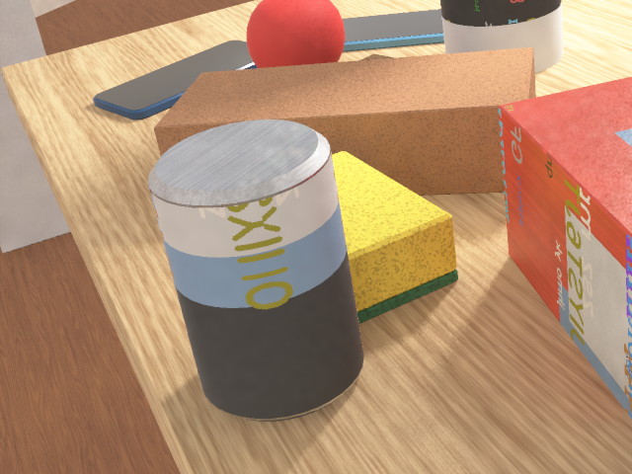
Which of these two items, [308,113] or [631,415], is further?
[308,113]

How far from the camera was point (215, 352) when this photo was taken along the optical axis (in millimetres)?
404

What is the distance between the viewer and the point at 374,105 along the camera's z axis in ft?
1.870

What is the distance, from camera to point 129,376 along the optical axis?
1.953 metres

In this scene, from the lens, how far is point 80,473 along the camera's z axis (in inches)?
67.73

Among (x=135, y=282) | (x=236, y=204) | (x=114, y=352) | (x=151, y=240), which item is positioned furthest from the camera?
(x=114, y=352)

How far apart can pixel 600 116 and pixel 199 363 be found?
0.206 meters

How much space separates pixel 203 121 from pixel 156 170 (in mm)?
201

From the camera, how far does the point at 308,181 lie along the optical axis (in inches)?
14.75

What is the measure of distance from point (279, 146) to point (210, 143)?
3.2 centimetres

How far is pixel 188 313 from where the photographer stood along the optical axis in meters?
0.406

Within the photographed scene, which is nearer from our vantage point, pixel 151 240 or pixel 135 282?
pixel 135 282

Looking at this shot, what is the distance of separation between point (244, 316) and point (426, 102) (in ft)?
0.731

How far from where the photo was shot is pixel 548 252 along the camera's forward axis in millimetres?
440

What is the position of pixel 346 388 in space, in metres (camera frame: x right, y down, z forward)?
(0.013, 0.065, 0.422)

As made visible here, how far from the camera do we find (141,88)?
0.804 meters

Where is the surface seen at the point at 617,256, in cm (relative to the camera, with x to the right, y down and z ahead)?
(11.0, 0.7, 36.2)
